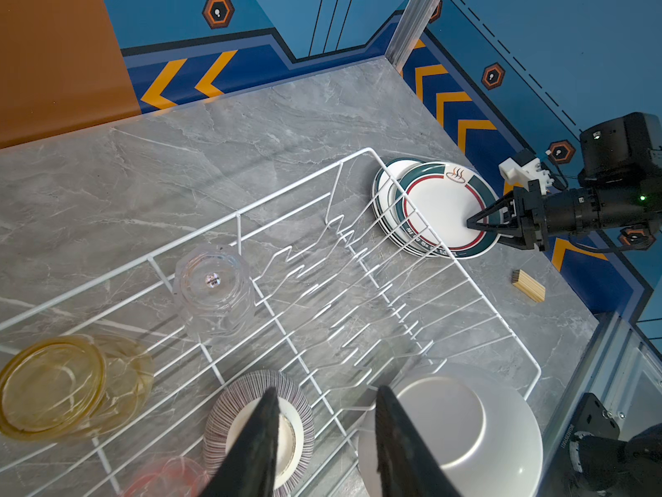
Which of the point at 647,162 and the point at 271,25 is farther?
the point at 271,25

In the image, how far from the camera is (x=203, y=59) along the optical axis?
425 mm

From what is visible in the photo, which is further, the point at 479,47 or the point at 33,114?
the point at 479,47

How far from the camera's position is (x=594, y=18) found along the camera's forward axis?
439mm

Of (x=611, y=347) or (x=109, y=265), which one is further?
(x=611, y=347)

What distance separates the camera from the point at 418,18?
616 millimetres

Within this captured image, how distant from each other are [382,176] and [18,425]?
0.465 metres

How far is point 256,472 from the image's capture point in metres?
0.061

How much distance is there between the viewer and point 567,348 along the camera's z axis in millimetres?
508

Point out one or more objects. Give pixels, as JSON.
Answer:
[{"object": "clear tumbler", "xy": [213, 284]}, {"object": "white wire dish rack", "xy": [239, 215]}]

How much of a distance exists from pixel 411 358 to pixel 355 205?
9.44 inches

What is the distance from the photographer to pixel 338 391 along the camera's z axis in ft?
1.179

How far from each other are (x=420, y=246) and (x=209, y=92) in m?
0.435

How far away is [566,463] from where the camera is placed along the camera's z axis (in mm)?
416

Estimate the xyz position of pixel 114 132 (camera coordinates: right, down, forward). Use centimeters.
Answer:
(-30.4, -15.2, 38.7)

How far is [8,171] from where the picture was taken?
1.078ft

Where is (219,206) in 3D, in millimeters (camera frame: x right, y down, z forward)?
(-160, -57, 397)

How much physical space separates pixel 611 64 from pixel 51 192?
2.718ft
